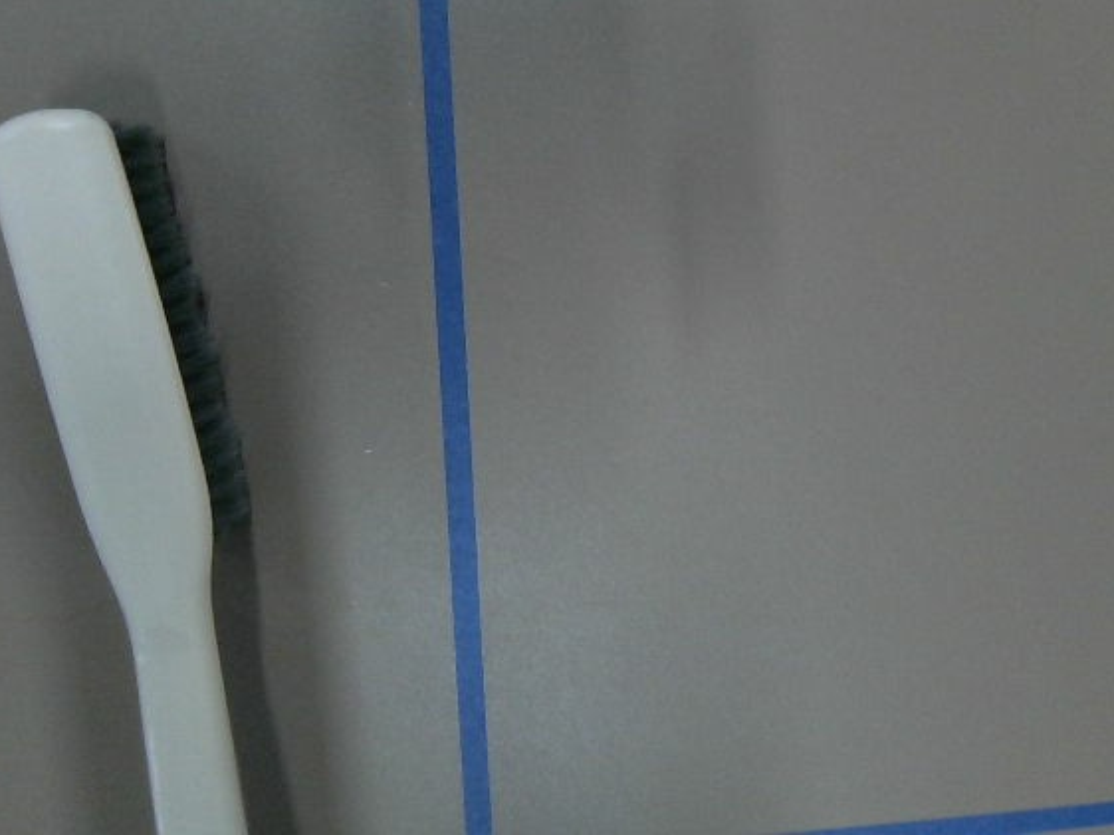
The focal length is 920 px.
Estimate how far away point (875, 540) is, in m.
0.347
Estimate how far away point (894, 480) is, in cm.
34.5
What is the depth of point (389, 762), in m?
0.341
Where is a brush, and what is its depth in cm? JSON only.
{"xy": [82, 195], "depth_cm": 27.4}
